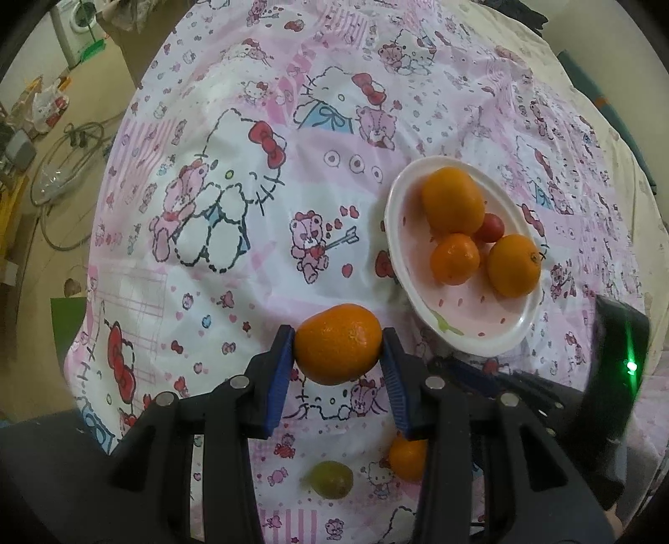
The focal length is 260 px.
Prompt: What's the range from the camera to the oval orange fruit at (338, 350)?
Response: roughly 0.102m

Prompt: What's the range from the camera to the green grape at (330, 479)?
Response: roughly 0.130m

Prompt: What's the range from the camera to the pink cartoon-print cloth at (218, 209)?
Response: roughly 0.160m

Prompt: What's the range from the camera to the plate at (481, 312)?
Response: roughly 0.219m

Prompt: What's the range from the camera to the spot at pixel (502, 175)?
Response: roughly 0.270m

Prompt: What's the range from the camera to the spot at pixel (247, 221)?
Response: roughly 0.163m

